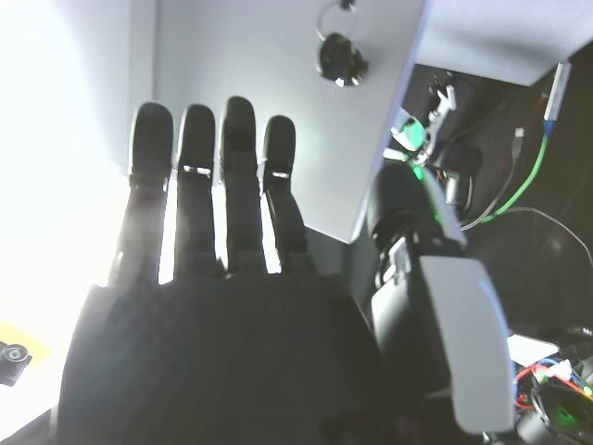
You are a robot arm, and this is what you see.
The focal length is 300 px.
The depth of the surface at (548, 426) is 25.8 cm.
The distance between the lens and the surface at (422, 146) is 49.6 cm.
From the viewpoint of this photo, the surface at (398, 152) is 50.8 cm away.
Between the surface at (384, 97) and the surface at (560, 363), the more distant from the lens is the surface at (560, 363).
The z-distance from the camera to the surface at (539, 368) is 28.7 cm.
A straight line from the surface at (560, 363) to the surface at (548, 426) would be 6.8 cm long.
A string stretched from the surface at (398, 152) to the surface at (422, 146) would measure 4.0 cm.
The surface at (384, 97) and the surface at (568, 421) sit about 33.6 cm from each other.
